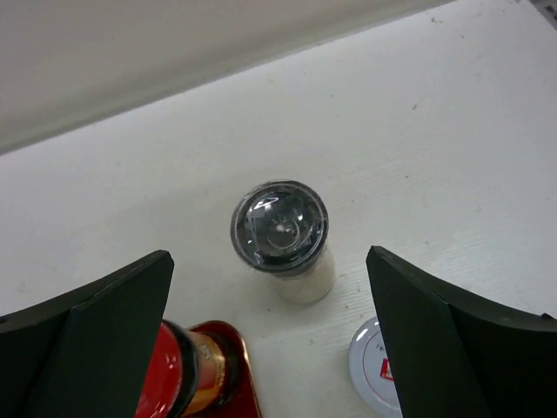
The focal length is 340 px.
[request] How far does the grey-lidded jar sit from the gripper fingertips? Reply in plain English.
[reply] Approximately 6.4 centimetres.
